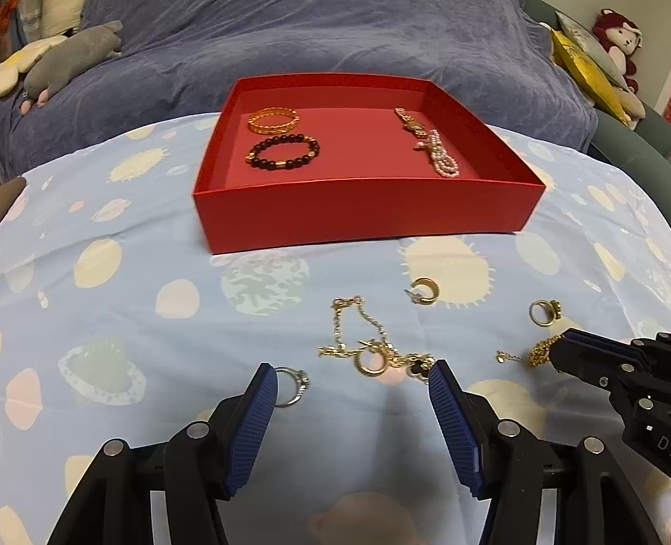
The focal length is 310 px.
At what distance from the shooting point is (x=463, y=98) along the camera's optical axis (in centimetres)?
71.7

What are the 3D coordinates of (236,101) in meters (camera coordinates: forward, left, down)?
(0.296, 0.112, -0.192)

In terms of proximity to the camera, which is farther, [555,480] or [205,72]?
[205,72]

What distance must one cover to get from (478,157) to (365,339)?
0.221 meters

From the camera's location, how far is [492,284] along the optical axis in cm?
19.3

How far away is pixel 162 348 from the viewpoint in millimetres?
147

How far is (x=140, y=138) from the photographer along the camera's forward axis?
0.293m

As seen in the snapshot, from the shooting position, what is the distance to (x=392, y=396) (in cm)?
14.3

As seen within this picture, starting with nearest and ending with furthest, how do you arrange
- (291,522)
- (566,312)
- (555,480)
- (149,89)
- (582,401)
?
1. (555,480)
2. (291,522)
3. (582,401)
4. (566,312)
5. (149,89)

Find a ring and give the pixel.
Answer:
[291, 386]

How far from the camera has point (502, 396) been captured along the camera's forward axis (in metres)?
0.143

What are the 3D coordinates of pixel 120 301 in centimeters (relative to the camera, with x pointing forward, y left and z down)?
(16.3, 13.8, 1.6)

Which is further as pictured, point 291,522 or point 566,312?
point 566,312

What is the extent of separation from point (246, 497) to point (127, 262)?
0.169 meters

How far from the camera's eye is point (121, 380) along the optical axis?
5.21 inches

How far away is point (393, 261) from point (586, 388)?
0.528 ft

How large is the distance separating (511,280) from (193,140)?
332 millimetres

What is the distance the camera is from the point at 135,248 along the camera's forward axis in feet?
0.625
